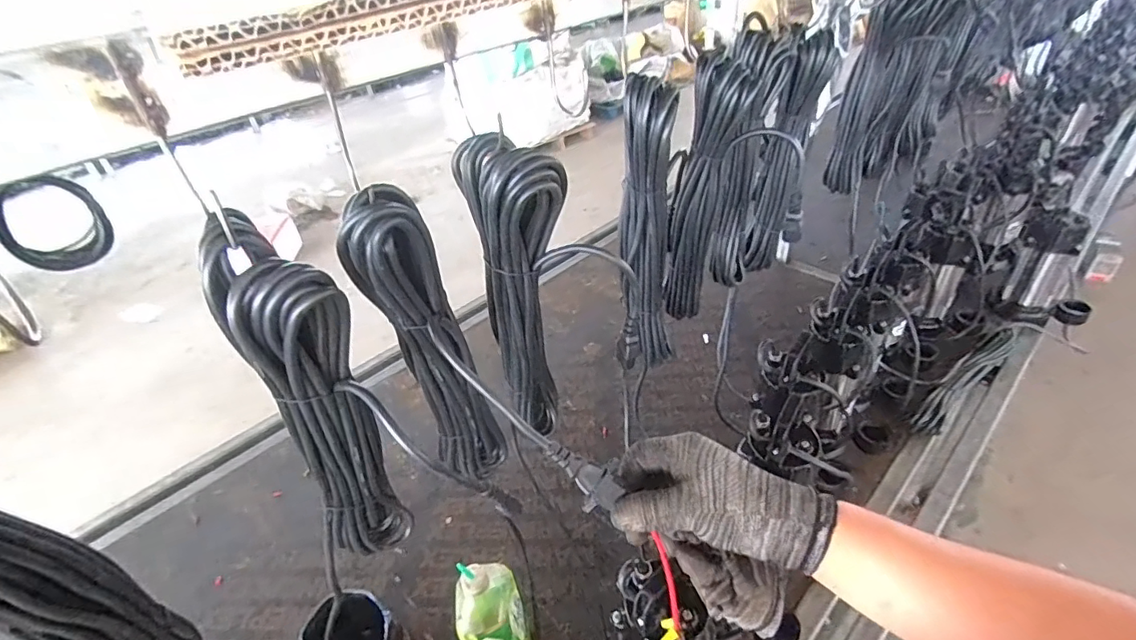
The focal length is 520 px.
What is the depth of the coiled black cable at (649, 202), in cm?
60.4
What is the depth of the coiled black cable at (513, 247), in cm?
50.6
